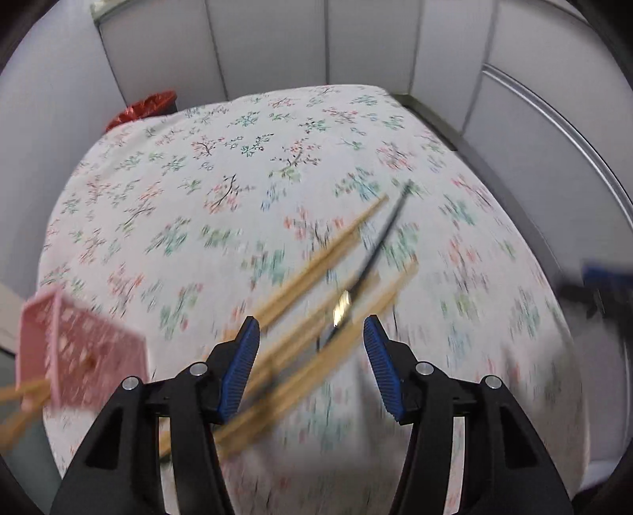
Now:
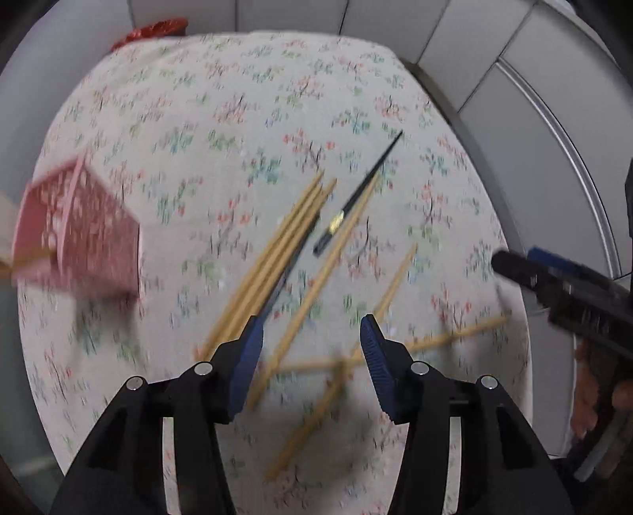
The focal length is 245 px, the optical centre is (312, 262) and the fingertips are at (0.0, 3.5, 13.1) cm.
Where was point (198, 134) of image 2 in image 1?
[192, 230]
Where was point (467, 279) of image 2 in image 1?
[513, 343]
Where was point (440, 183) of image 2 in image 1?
[468, 236]
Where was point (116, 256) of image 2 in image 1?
[123, 372]
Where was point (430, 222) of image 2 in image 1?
[465, 289]
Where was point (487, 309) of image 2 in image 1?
[536, 366]
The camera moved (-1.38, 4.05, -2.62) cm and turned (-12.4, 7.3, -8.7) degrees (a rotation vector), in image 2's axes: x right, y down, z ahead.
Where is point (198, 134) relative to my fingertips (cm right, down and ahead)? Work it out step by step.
Same point in image 1: (192, 230)
Lens distortion: too large to triangulate
Depth by eye ≈ 21.6 cm
Right of the camera ≈ -12.1 cm
Down from the camera ≈ -13.6 cm
From the fingertips = (right, down, depth) − fingertips = (-12.1, -13.6, 21.6) − (0.0, 3.5, 13.1) = (-12.1, -17.1, 8.5) cm
Is that point where the fingertips would close? no
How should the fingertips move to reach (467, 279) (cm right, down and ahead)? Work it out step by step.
Same point in image 1: (513, 343)
Lens distortion: too large to triangulate
Depth by eye ≈ 20.9 cm
Right of the camera ≈ 15.5 cm
Down from the camera ≈ 1.7 cm
From the fingertips = (right, down, depth) − fingertips = (15.5, 1.7, 20.9) − (0.0, 3.5, 13.1) = (15.5, -1.8, 7.8) cm
Is that point where the fingertips would close? no
